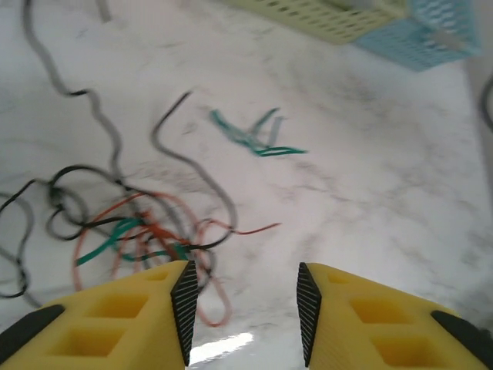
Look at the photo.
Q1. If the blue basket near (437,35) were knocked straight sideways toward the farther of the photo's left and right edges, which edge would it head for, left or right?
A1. Left.

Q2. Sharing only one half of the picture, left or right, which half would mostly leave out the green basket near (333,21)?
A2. Left.

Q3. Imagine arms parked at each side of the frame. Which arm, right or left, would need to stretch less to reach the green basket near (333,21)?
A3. Right.

